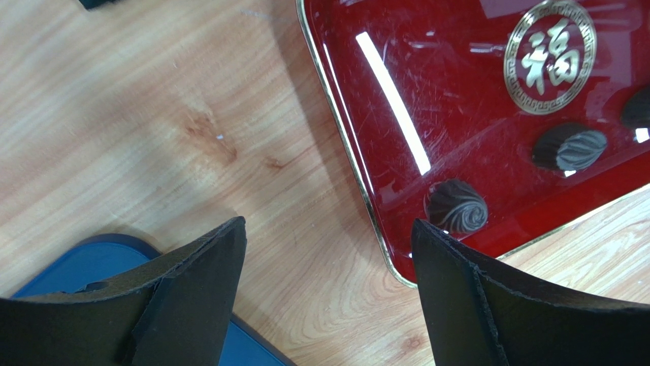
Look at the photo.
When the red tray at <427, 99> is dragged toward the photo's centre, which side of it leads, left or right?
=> left
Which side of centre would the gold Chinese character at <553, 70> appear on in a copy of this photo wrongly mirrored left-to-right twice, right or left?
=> right
